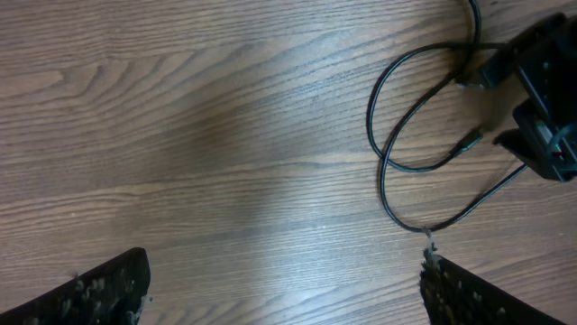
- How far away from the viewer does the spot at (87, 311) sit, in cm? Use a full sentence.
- The spot at (87, 311) appears at a camera distance of 6.7 cm.
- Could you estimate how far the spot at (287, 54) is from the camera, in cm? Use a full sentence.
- The camera sees the spot at (287, 54) at a depth of 28.8 cm.
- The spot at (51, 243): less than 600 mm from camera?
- Yes.
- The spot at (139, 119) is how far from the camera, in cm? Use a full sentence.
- Measured from the camera, the spot at (139, 119) is 29.5 cm away.
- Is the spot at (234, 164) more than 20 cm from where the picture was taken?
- Yes.
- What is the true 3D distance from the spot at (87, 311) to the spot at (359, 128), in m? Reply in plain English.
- Straight-line distance, the spot at (87, 311) to the spot at (359, 128): 0.278 m.
